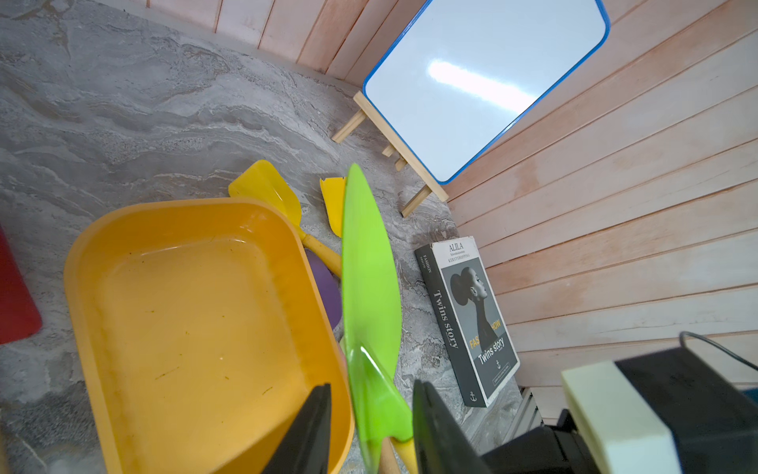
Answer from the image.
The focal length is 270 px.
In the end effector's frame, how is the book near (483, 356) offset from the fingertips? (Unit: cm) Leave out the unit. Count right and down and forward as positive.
[19.7, 29.4, 27.2]
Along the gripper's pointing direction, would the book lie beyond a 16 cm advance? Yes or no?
Yes
